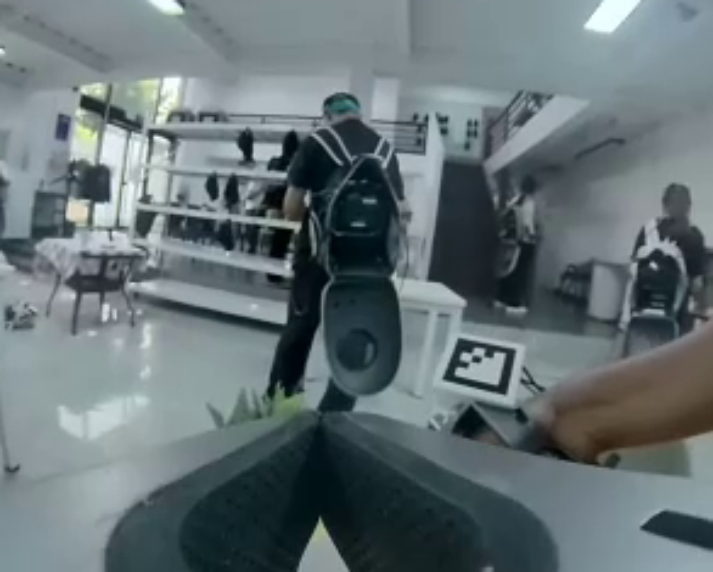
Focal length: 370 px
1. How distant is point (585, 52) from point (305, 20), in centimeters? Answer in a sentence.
A straight line from point (305, 20) to point (585, 52) would be 256.0 cm long.
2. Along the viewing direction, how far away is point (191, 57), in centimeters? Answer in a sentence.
Point (191, 57) sits 340.0 cm from the camera.
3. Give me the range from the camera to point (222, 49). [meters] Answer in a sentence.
The camera sees point (222, 49) at a depth of 3.097 m.
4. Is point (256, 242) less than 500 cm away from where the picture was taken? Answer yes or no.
Yes.
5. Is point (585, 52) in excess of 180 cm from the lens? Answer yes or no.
Yes.
